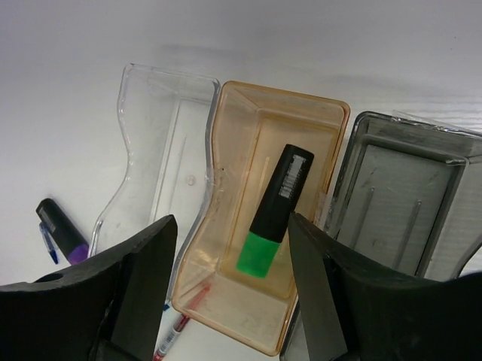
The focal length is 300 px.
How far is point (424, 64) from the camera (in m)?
0.21
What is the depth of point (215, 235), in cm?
24.5
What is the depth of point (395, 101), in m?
0.21
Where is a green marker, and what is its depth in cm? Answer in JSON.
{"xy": [268, 227], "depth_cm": 21.9}
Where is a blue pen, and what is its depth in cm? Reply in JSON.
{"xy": [44, 231], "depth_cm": 33.6}
